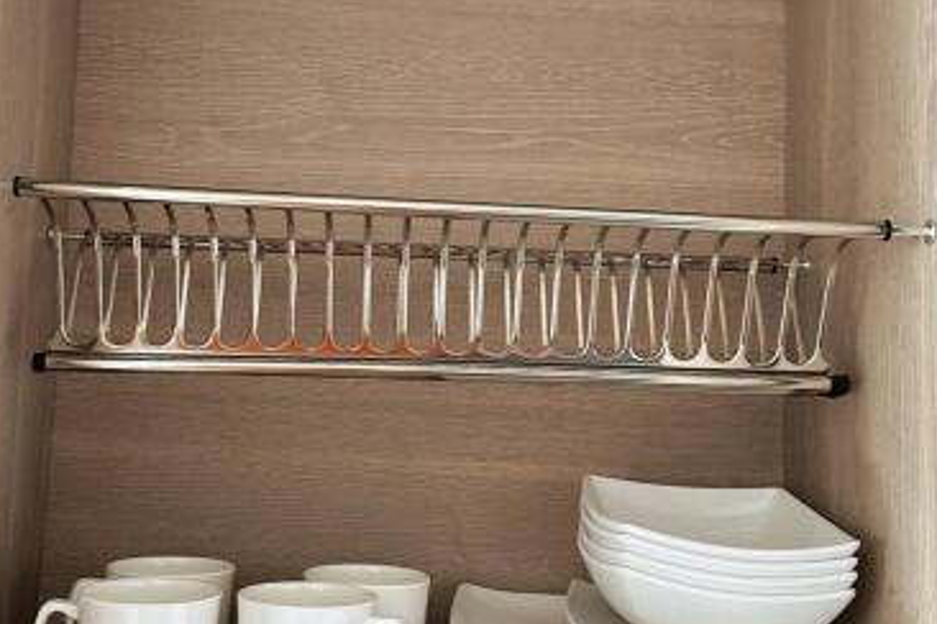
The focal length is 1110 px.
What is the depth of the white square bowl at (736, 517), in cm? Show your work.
Edge pixels: (581, 517), (850, 534)
Physical size: about 26.6 cm
Size in pixels = sqrt((850 - 581)^2 + (534 - 517)^2) = 270 px
Distance from the camera = focal length * physical size / size in pixels = 1110 * 26.6 / 270 = 109.4 cm
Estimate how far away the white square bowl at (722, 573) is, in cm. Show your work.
Edge pixels: (581, 557), (857, 578)
Physical size: about 22.2 cm
Size in pixels = sqrt((857 - 581)^2 + (578 - 557)^2) = 277 px
Distance from the camera = focal length * physical size / size in pixels = 1110 * 22.2 / 277 = 89.0 cm
